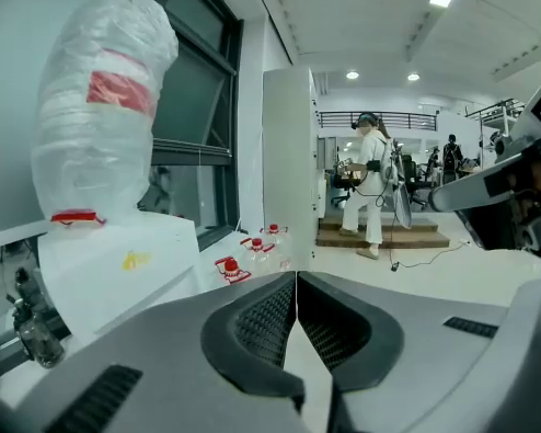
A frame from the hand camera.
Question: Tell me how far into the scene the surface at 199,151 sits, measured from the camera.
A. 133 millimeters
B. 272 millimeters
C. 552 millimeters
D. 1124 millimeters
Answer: D.

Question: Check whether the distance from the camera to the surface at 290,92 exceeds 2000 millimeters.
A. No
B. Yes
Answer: A.

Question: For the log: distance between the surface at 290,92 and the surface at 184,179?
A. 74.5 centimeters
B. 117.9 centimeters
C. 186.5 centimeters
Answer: B.

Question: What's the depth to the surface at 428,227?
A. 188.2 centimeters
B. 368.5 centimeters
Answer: A.

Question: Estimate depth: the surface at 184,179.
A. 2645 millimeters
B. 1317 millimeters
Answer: B.

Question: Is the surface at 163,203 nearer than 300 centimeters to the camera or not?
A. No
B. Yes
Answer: B.

